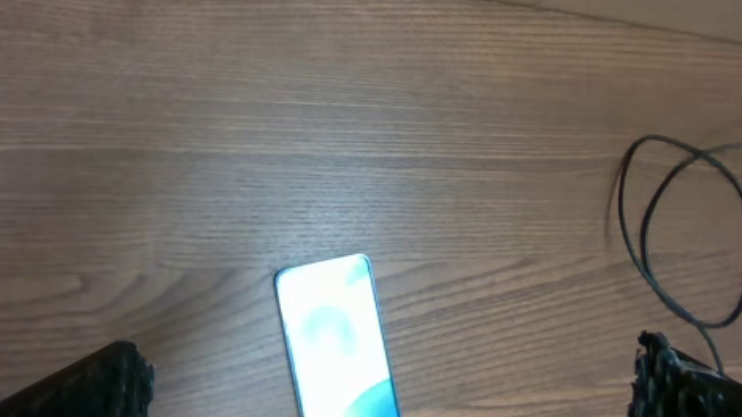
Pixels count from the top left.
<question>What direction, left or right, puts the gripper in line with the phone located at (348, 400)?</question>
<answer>left</answer>
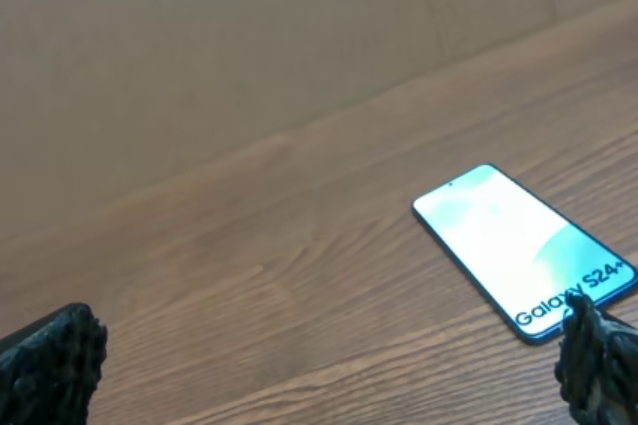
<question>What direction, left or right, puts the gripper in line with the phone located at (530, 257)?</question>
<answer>right</answer>
